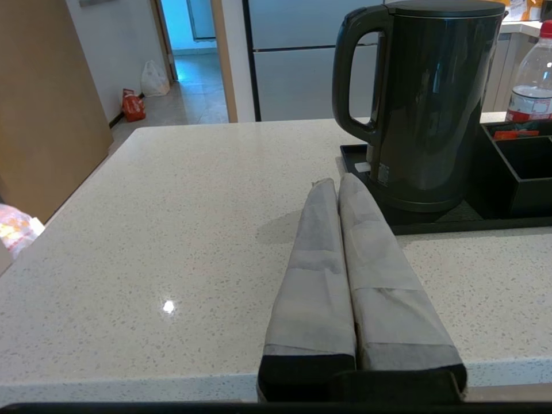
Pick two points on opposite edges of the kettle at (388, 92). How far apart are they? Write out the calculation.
True size ~ 18.4 cm
Edge pixels: (332, 80), (480, 113)
Size in the image = sqrt((480 - 332)**2 + (113 - 80)**2) = 152 px
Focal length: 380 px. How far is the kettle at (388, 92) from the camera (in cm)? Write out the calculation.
Depth = focal length * true size / size in the image = 380 * 18.4 / 152 = 46.0 cm
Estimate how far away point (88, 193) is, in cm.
58.2
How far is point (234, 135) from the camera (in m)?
0.757
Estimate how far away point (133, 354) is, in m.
0.344
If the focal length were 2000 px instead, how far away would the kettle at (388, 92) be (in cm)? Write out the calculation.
Depth = focal length * true size / size in the image = 2000 * 18.4 / 152 = 242.1 cm
